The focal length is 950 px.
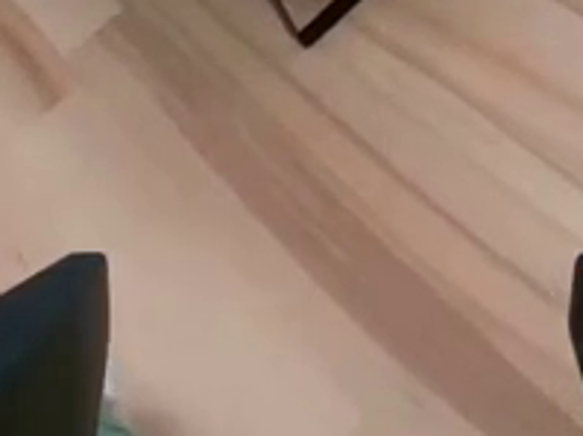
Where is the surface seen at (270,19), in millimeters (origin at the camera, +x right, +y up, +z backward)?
(-10, 94, -440)

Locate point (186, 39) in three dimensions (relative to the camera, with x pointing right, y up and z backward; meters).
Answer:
(-0.052, 0.088, -0.458)

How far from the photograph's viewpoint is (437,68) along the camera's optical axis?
1.253 ft

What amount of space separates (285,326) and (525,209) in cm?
9.5

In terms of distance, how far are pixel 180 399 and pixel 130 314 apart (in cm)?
4.7

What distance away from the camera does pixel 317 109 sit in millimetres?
398

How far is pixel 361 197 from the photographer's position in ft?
1.199

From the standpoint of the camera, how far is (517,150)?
13.67 inches

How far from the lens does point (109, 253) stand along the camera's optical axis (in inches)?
15.97

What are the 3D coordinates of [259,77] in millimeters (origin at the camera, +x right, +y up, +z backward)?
(-15, 63, -423)

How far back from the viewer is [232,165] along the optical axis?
0.402 m

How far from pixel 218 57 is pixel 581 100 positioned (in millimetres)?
172

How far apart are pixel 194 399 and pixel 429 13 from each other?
0.185m

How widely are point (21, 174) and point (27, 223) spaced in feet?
0.106

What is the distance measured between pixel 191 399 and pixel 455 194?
121mm

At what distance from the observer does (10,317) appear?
0.284ft

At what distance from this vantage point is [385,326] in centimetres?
33.4

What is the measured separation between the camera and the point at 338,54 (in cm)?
40.9
